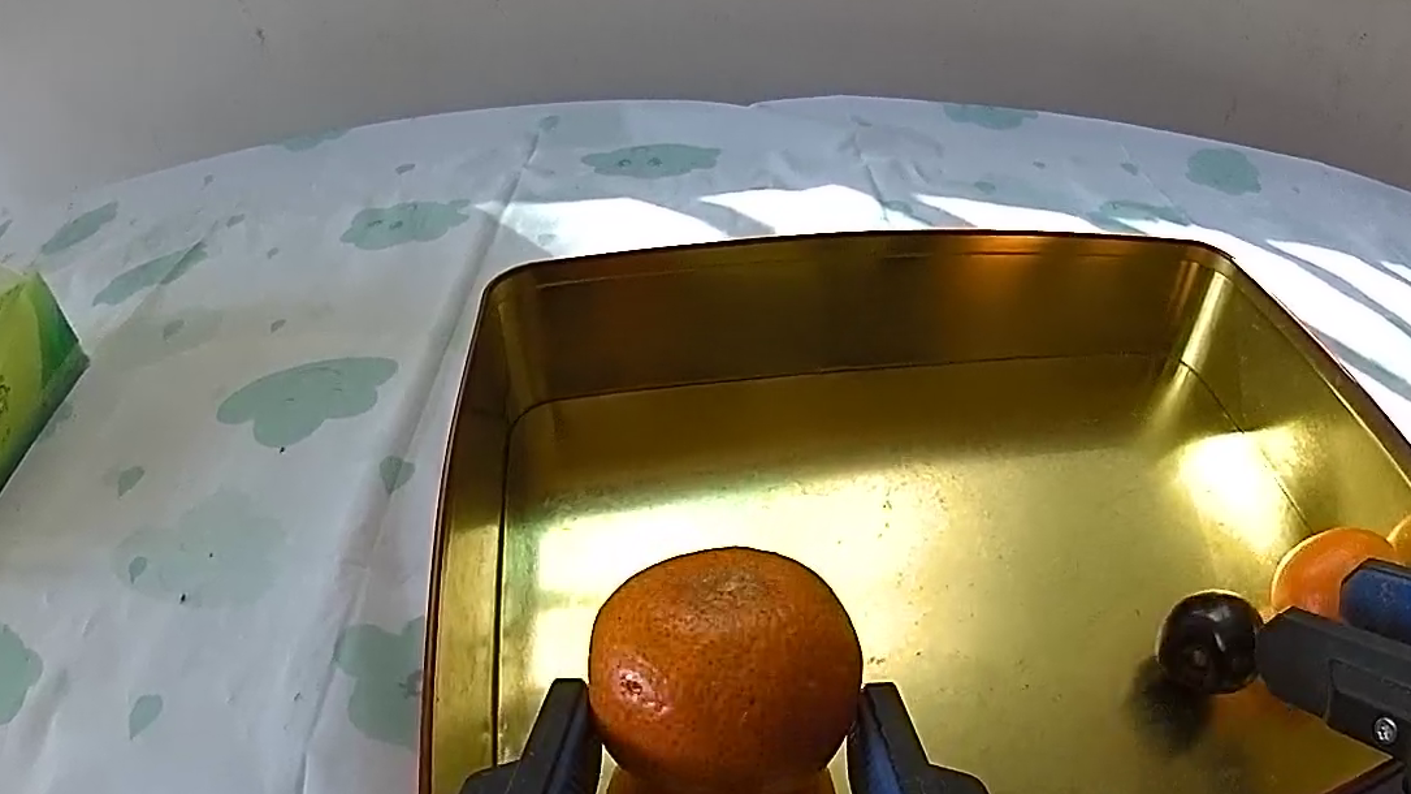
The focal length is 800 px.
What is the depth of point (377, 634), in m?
0.181
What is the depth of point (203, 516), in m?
0.210
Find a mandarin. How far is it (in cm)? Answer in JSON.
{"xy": [726, 660], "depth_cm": 10.3}
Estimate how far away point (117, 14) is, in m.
0.442
